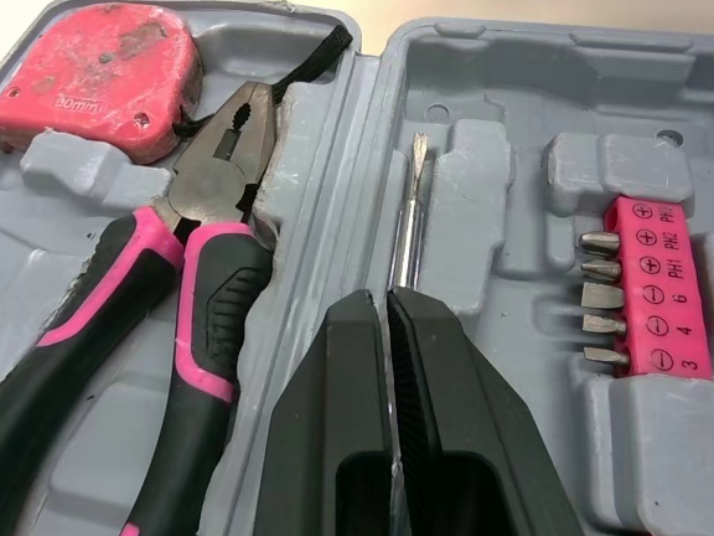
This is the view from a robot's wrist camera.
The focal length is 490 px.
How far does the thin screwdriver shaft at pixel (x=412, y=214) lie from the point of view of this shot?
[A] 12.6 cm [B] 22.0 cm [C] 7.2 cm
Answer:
[A] 12.6 cm
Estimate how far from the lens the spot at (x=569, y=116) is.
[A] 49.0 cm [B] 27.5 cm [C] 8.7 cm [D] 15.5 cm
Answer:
[D] 15.5 cm
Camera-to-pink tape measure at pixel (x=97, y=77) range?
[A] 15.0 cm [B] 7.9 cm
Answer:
[A] 15.0 cm
